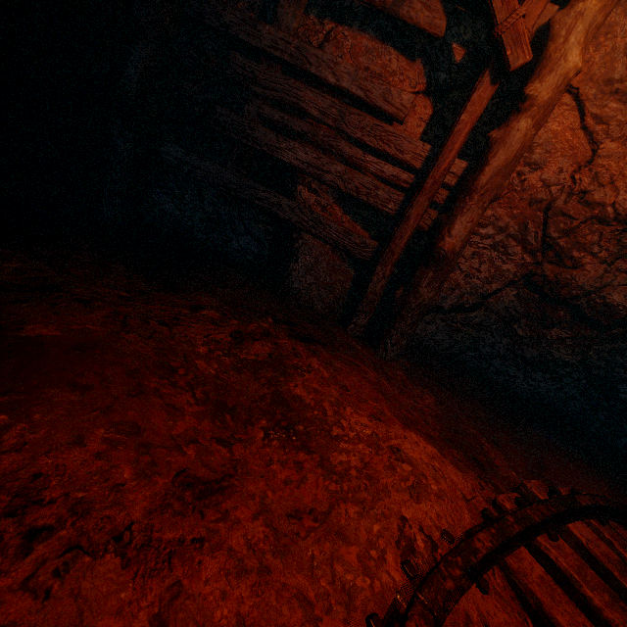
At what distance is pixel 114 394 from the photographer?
130 centimetres

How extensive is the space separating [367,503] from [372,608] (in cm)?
37

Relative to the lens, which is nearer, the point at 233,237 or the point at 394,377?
the point at 394,377

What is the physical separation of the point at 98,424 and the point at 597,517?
3.10 meters

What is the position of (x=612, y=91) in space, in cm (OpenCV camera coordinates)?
(287, -213, 300)

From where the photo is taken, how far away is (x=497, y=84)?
8.69 feet

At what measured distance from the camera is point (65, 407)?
1.15 meters

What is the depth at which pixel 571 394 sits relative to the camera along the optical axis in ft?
14.4

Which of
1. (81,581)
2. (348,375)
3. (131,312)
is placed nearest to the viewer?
(81,581)

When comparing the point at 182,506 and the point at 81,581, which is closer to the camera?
the point at 81,581

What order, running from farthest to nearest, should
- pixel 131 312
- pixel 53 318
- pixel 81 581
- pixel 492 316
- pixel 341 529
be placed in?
pixel 492 316 > pixel 131 312 > pixel 53 318 > pixel 341 529 > pixel 81 581

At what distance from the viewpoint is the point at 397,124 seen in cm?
328

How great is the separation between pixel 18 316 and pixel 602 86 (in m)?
4.96

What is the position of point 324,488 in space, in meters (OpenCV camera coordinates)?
(0.05, 0.78, 1.39)

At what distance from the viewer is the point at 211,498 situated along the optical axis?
1.12 metres

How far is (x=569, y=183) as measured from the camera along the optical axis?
131 inches

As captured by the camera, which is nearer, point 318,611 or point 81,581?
point 81,581

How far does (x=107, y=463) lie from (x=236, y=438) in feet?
1.93

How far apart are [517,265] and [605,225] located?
33.6 inches

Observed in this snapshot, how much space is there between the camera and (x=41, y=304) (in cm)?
168

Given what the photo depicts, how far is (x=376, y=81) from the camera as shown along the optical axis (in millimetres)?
2932

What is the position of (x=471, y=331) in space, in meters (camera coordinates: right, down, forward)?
(2.14, 0.24, 4.23)

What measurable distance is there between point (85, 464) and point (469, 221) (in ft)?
10.5
